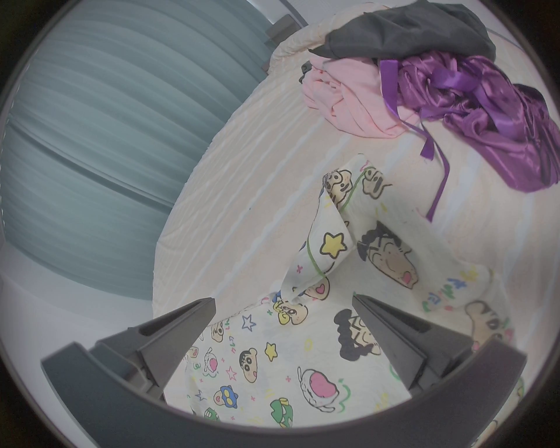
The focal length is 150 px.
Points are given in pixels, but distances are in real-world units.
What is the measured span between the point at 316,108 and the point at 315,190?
196 millimetres

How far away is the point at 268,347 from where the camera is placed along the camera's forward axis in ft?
0.495

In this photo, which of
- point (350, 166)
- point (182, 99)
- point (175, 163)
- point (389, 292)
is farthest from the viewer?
point (175, 163)

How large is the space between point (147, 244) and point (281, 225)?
5.426 feet

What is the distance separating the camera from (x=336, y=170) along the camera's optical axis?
0.571ft

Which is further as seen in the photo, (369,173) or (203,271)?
(203,271)

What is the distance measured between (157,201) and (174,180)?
0.252 metres

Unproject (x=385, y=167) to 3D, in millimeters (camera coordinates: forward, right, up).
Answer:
(135, 113, 60)

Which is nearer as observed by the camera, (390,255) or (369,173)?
(390,255)

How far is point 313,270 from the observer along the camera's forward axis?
129mm

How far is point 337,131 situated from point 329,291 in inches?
8.52

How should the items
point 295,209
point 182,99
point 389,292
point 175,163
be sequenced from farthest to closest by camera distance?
1. point 175,163
2. point 182,99
3. point 295,209
4. point 389,292

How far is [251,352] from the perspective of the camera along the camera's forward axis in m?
0.163

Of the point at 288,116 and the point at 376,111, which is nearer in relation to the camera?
the point at 376,111

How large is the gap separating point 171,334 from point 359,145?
23.9cm

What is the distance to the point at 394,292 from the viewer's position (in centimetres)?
9.7

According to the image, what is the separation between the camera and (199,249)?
36.2cm

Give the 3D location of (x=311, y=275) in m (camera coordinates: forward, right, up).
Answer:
(0.131, 0.029, -0.046)

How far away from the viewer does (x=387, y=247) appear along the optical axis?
10.7 centimetres

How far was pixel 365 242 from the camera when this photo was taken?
12.3 centimetres

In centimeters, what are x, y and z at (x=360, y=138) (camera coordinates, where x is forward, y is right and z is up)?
(16.5, 10.5, 11.0)

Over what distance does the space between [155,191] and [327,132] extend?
135.6cm

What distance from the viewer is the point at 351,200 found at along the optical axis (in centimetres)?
15.0
